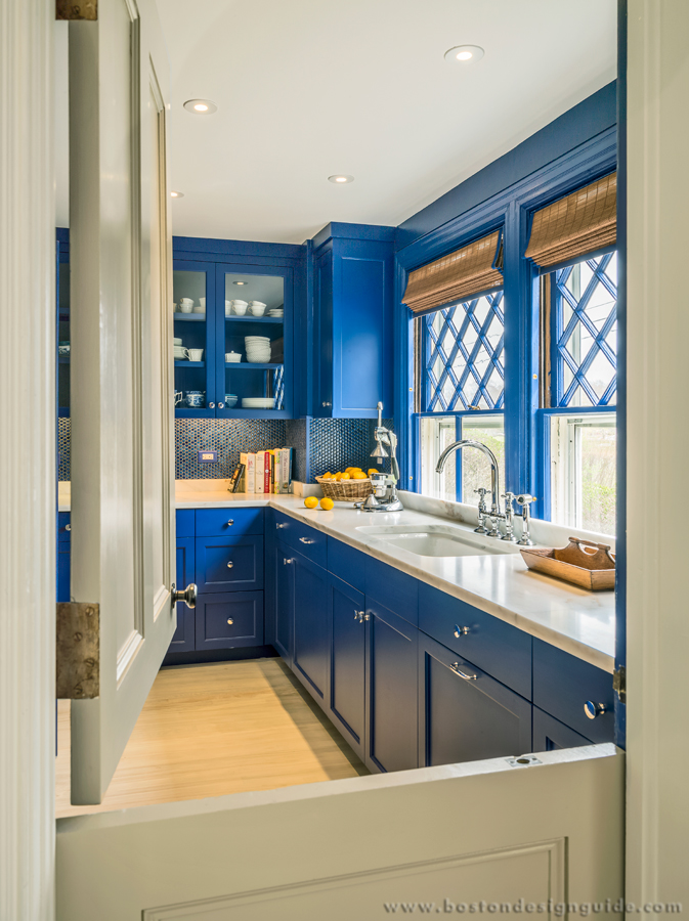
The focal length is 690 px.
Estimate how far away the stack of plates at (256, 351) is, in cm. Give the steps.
Opposite edges: (257, 335), (257, 362)
True span ≈ 17.8 cm
Span in the image = 362 - 335 = 27 px
Depth = focal length · true span / span in the image = 690 · 17.8 / 27 = 454.9 cm
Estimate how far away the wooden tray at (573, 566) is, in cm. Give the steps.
Opposite edges: (520, 550), (615, 573)
True span ≈ 27.9 cm
Span in the image = √((615 - 520)² + (573 - 550)²) = 98 px
Depth = focal length · true span / span in the image = 690 · 27.9 / 98 = 196.4 cm
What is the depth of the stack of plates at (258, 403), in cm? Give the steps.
Opposite edges: (241, 402), (275, 403)
True span ≈ 22.3 cm
Span in the image = √((275 - 241)² + (403 - 402)²) = 34 px
Depth = focal length · true span / span in the image = 690 · 22.3 / 34 = 452.6 cm
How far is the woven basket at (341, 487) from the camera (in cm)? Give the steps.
Opposite edges: (320, 488), (372, 490)
True span ≈ 31.1 cm
Span in the image = √((372 - 320)² + (490 - 488)²) = 52 px
Depth = focal length · true span / span in the image = 690 · 31.1 / 52 = 412.7 cm
